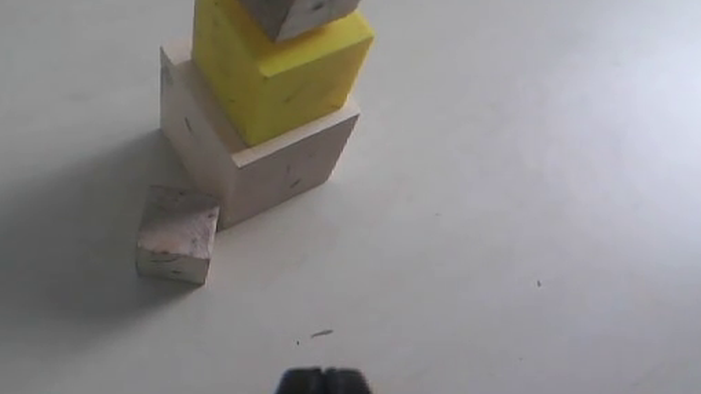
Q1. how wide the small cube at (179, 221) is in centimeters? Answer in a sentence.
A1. In reality, the small cube at (179, 221) is 3.8 centimeters wide.

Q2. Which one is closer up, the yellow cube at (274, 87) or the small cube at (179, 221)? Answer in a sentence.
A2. The nearer to the camera, of the yellow cube at (274, 87) and the small cube at (179, 221), is the yellow cube.

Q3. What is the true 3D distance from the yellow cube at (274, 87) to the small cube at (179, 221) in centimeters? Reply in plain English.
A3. Straight-line distance, the yellow cube at (274, 87) to the small cube at (179, 221): 9.9 centimeters.

